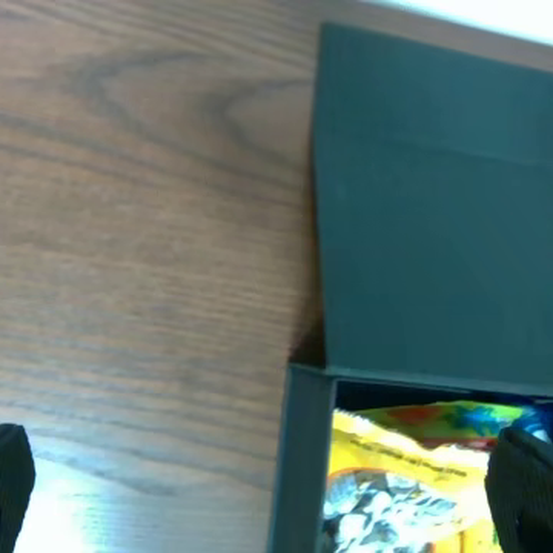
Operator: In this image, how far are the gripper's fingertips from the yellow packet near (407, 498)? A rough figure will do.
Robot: I estimate 21 cm.
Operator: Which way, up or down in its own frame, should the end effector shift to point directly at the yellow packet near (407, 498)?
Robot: It's down.
